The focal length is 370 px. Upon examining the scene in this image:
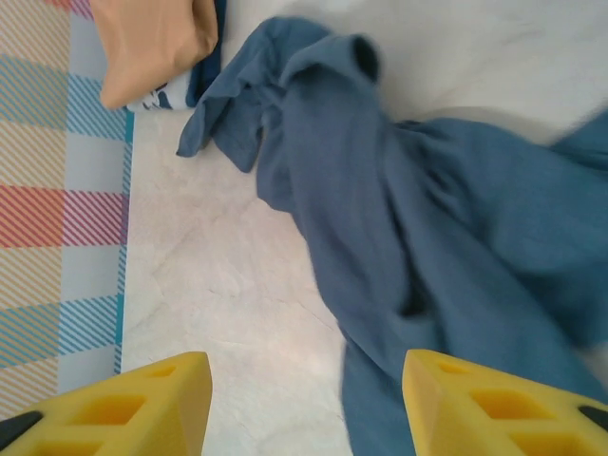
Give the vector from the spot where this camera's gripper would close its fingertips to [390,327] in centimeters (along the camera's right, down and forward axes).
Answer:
(5.1, 2.2, 12.3)

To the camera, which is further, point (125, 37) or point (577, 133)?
point (125, 37)

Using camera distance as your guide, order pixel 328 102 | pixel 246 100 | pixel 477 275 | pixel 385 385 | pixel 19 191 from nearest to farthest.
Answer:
pixel 477 275 → pixel 385 385 → pixel 328 102 → pixel 246 100 → pixel 19 191

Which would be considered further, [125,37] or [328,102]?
[125,37]

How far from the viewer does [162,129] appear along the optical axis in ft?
1.647

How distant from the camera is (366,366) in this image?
0.242 metres

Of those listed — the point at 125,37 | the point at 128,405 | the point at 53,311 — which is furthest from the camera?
the point at 53,311

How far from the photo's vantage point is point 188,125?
1.289 ft

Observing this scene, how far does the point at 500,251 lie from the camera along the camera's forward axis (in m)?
0.203

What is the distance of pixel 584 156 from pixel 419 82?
0.113 metres

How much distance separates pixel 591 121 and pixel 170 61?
36.8cm

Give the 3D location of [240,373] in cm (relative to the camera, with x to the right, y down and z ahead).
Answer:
(-6.1, 15.1, 38.9)

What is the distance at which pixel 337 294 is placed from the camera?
0.800 ft

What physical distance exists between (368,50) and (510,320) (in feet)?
0.559

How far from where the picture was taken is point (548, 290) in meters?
0.194

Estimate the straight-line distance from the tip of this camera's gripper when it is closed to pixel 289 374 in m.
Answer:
0.268

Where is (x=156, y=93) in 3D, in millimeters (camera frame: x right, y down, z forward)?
(-175, -166, 454)

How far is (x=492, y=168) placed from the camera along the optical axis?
20.7 cm

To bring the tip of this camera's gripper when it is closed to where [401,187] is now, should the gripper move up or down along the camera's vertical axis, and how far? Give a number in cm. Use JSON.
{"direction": "up", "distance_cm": 5.9}

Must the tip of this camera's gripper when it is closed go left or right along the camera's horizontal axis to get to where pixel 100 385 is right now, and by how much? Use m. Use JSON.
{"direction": "left", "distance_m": 0.041}

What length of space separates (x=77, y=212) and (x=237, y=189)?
1.096ft

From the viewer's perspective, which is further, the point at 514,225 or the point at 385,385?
the point at 385,385

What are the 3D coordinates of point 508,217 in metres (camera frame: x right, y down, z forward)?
(0.113, -0.007, 0.201)

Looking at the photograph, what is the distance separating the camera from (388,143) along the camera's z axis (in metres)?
0.220

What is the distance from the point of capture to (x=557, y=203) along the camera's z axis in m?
0.185

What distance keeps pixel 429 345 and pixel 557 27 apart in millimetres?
189

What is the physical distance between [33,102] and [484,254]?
0.605 m
